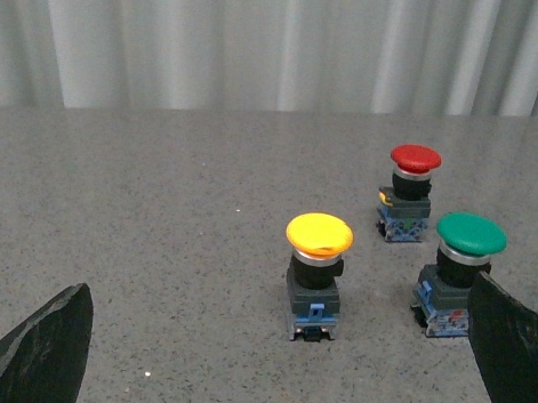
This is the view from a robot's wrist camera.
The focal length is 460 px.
For the next grasp on the yellow button at (318, 234), shift left or shift right? right
Going 8 cm along the direction the fingers point: short of the yellow button at (318, 234) still? yes
How much more must the gripper move forward for its fingers to be level with the red-capped button at (415, 158)? 24.6 cm
Exercise: find the lateral displacement from the fingertips to the red-capped button at (415, 158). right 13.5 cm
